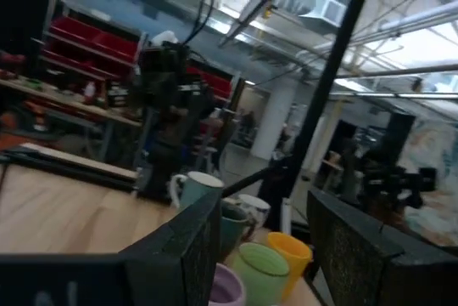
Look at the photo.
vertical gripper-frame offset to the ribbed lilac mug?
Offset is 21.9 centimetres down.

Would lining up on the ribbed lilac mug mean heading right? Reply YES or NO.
NO

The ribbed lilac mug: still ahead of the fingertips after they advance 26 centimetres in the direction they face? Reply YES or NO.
NO

